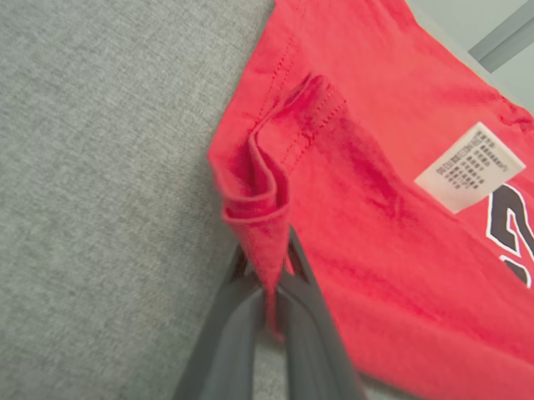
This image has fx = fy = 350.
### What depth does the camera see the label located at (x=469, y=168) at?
13.4 cm

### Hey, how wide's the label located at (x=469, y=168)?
3.2 cm

